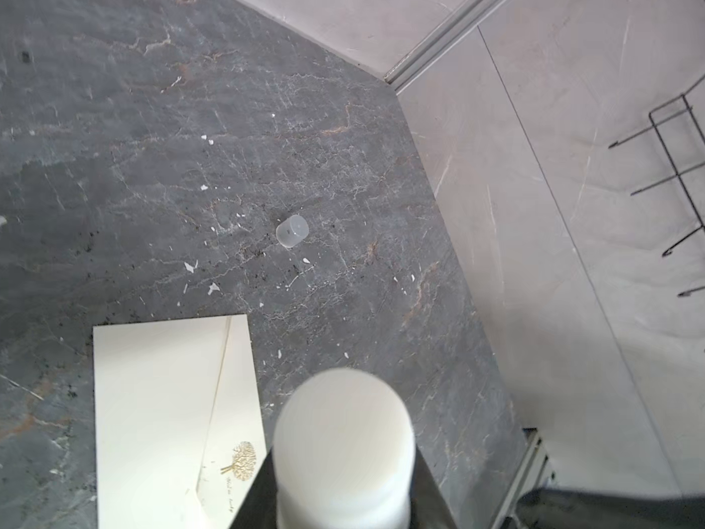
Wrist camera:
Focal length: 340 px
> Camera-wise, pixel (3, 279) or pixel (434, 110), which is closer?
The closer one is pixel (3, 279).
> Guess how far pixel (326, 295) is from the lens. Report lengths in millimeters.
I'd estimate 372 mm.
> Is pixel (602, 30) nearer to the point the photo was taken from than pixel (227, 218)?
no
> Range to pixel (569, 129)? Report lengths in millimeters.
Around 579 mm.
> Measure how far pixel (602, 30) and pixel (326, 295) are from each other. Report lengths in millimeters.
roughly 594 mm
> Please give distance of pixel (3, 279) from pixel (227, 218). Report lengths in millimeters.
The distance is about 157 mm.
